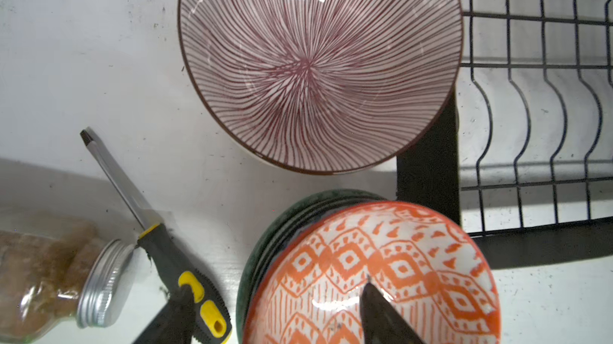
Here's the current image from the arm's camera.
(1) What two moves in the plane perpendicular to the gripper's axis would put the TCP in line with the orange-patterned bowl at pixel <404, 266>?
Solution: right by 6.9 cm, down by 2.4 cm
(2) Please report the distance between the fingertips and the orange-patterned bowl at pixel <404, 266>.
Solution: 8.0 cm
